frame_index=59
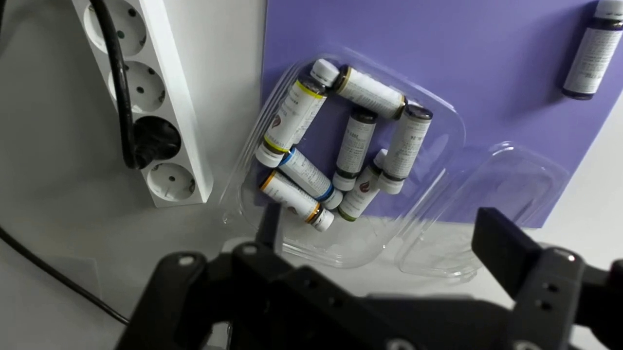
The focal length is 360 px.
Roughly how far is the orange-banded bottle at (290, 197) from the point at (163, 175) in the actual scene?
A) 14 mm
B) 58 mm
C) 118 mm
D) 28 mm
C
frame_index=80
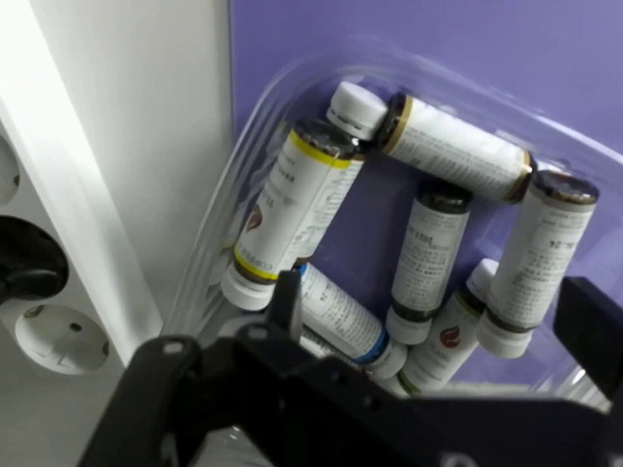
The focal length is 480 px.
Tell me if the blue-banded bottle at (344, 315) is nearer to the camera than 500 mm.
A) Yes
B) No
A
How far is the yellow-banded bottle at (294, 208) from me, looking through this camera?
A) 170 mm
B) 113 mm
A
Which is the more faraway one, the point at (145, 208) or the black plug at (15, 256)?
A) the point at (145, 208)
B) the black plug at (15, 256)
A
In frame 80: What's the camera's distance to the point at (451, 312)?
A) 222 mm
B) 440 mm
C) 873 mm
A
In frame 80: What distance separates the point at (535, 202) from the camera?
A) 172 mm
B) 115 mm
A
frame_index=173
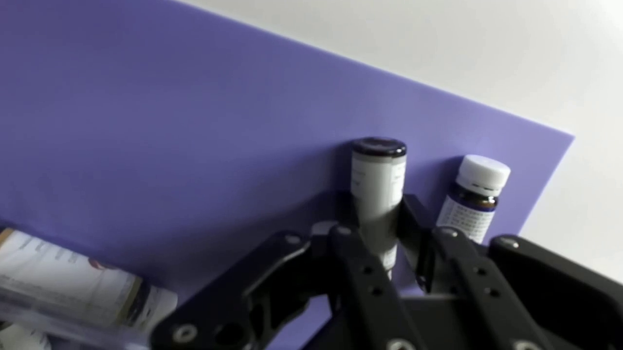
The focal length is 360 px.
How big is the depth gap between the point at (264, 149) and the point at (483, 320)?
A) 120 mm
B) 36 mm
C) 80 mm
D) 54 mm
C
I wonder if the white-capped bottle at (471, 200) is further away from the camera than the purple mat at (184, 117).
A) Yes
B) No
A
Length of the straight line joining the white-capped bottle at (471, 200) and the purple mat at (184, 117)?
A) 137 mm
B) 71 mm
A
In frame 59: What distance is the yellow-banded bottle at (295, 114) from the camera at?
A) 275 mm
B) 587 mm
A
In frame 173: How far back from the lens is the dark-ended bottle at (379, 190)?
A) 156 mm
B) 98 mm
A
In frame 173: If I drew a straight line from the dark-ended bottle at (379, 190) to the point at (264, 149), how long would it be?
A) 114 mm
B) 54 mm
B
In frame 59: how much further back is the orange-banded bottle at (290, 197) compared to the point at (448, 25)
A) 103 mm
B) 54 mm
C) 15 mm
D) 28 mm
B
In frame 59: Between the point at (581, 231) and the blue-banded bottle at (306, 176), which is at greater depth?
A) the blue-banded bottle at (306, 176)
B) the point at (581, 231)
B
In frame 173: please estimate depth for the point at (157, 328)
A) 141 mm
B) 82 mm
B
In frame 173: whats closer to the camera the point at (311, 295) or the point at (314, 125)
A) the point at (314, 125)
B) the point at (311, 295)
B
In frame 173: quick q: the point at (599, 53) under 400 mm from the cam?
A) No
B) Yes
B
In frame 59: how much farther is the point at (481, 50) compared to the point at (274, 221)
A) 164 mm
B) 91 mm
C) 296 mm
A
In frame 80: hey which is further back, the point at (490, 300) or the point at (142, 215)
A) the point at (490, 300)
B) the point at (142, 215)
B
